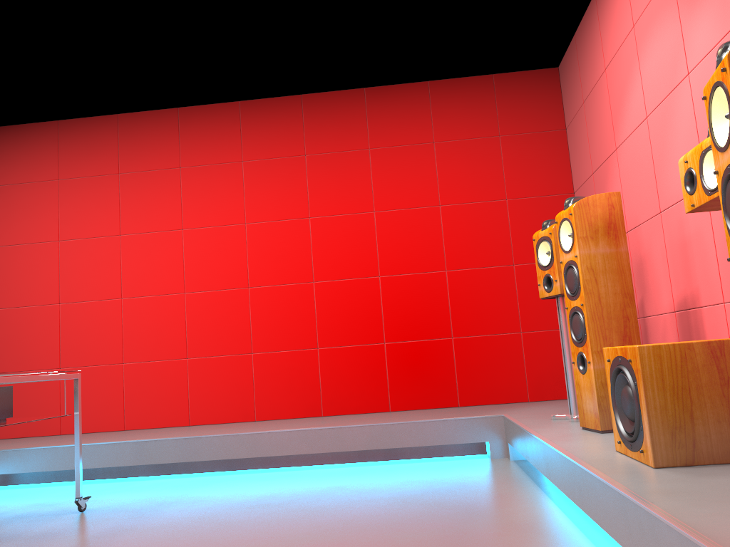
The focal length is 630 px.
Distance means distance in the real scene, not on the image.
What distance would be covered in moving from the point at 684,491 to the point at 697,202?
3.73 feet

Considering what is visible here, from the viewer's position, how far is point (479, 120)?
4846 mm

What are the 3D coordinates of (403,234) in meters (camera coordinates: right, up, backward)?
(0.29, 0.29, -4.77)

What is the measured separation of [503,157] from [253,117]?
6.48ft

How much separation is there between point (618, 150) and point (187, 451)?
315 cm

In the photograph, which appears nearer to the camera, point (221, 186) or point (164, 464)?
point (164, 464)

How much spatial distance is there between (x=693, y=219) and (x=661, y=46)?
2.80 ft

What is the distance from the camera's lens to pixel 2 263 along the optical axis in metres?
5.00

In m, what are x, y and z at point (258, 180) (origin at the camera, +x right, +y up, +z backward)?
(-0.83, 0.72, -4.92)

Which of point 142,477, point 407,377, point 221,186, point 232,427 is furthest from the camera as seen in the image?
point 221,186

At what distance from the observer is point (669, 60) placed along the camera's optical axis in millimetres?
2917

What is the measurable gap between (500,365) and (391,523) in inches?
92.1

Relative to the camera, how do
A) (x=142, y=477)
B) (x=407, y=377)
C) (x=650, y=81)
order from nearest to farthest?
(x=650, y=81) → (x=142, y=477) → (x=407, y=377)

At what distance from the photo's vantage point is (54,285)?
494 cm

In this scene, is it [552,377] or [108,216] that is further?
[108,216]

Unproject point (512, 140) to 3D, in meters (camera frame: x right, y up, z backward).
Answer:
(1.12, 1.01, -4.80)

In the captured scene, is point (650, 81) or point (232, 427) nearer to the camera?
point (650, 81)

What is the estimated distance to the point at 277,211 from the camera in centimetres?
488

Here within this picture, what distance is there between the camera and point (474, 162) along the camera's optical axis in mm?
4804

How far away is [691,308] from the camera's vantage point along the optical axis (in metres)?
2.90

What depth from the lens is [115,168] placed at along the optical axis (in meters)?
5.03

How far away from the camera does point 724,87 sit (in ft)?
4.63

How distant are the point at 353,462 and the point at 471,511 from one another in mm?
1559
